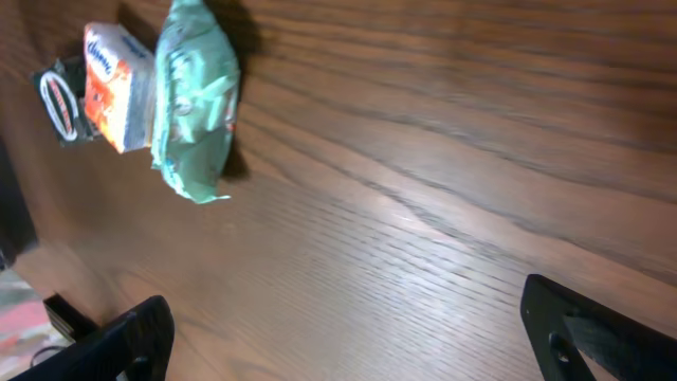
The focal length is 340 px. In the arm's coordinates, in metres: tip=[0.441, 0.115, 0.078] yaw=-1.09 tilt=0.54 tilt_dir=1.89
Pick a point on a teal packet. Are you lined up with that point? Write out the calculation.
Teal packet: at (190, 101)
Spot straight below the gripper: (429, 208)
Gap right in the image ≈ -0.127 m
Gap up in the image ≈ 0.047 m
Image right, in the arm's axes = (cos(yaw), sin(yaw)) = (cos(-1.09), sin(-1.09)) = (0.462, -0.887)
Image up, in the arm's axes = (-sin(yaw), cos(yaw)) = (0.887, 0.462)
Move = gap right × image right + gap up × image up = -0.127 × (0.462, -0.887) + 0.047 × (0.887, 0.462) = (-0.017, 0.134) m
Goal = tip + move = (0.441, 0.115) + (-0.017, 0.134) = (0.424, 0.249) m
Distance to move = √((-0.017)² + 0.134²) = 0.135 m
Lined up (within 0.02 m)? 0.135 ≥ 0.02, so no
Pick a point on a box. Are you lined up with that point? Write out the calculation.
Box: at (61, 103)
Spot straight below the gripper: (429, 208)
Gap right in the image ≈ -0.300 m
Gap up in the image ≈ 0.037 m
Image right, in the arm's axes = (cos(yaw), sin(yaw)) = (cos(-1.09), sin(-1.09)) = (0.462, -0.887)
Image up, in the arm's axes = (-sin(yaw), cos(yaw)) = (0.887, 0.462)
Move = gap right × image right + gap up × image up = -0.300 × (0.462, -0.887) + 0.037 × (0.887, 0.462) = (-0.106, 0.283) m
Goal = tip + move = (0.441, 0.115) + (-0.106, 0.283) = (0.335, 0.398) m
Distance to move = √((-0.106)² + 0.283²) = 0.302 m
Lined up (within 0.02 m)? 0.302 ≥ 0.02, so no
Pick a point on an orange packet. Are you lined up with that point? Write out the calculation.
Orange packet: at (116, 72)
Spot straight below the gripper: (429, 208)
Gap right in the image ≈ -0.196 m
Gap up in the image ≈ 0.062 m
Image right, in the arm's axes = (cos(yaw), sin(yaw)) = (cos(-1.09), sin(-1.09)) = (0.462, -0.887)
Image up, in the arm's axes = (-sin(yaw), cos(yaw)) = (0.887, 0.462)
Move = gap right × image right + gap up × image up = -0.196 × (0.462, -0.887) + 0.062 × (0.887, 0.462) = (-0.036, 0.202) m
Goal = tip + move = (0.441, 0.115) + (-0.036, 0.202) = (0.405, 0.317) m
Distance to move = √((-0.036)² + 0.202²) = 0.205 m
Lined up (within 0.02 m)? 0.205 ≥ 0.02, so no
